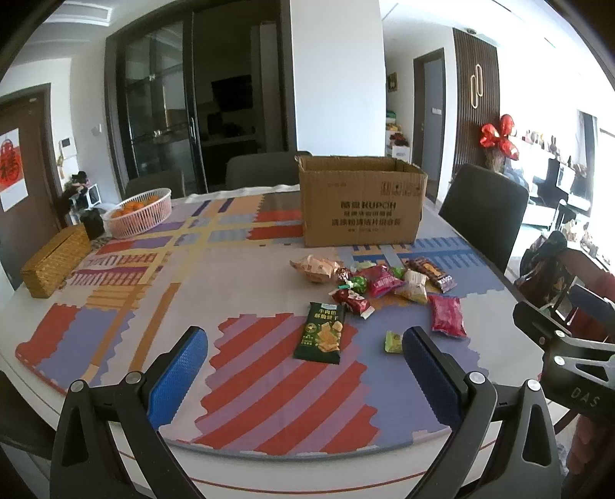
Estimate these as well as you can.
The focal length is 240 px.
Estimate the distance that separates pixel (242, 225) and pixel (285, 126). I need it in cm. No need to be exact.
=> 114 centimetres
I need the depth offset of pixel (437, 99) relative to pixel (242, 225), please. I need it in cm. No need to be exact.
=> 182 centimetres
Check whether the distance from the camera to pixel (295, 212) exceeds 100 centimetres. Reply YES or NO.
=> NO
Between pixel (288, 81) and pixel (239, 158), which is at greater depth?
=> Pixel (288, 81)
